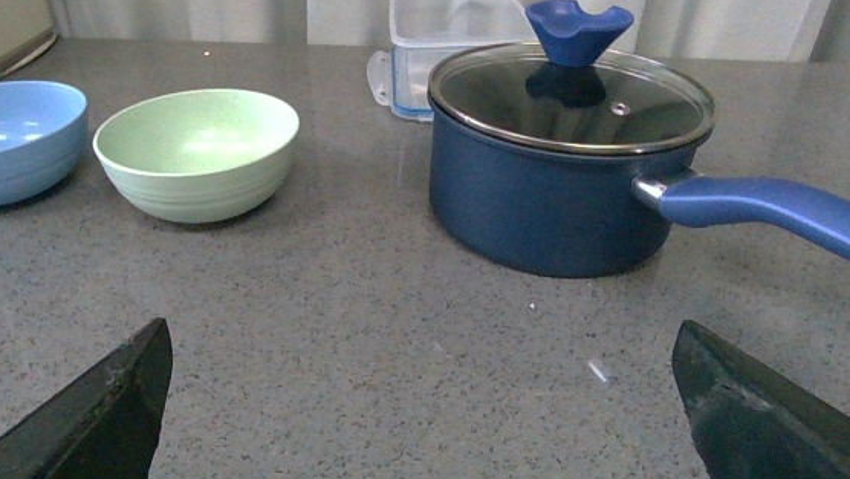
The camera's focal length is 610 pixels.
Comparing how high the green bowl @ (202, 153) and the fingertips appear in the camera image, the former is higher.
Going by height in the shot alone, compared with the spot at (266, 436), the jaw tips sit higher.
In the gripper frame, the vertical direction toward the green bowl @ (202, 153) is down.
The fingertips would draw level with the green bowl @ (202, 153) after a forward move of 350 mm.
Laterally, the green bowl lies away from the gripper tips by 132 mm left.
